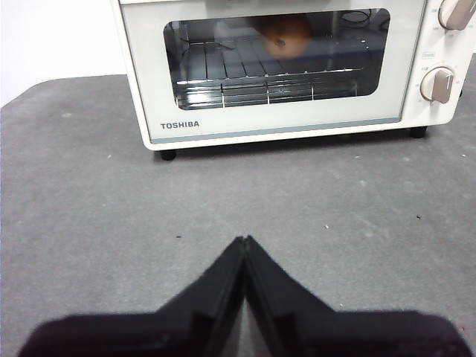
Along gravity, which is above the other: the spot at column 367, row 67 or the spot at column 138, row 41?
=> the spot at column 138, row 41
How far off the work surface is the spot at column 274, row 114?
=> 2.1 inches
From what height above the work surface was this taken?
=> 8.3 inches
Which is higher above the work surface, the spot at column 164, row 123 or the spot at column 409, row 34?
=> the spot at column 409, row 34
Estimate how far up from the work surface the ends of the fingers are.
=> 4.6 inches
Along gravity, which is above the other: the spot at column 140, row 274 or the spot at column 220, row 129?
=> the spot at column 220, row 129
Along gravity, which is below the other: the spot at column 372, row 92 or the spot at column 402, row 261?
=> the spot at column 402, row 261
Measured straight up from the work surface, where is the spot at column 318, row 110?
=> 2.1 inches
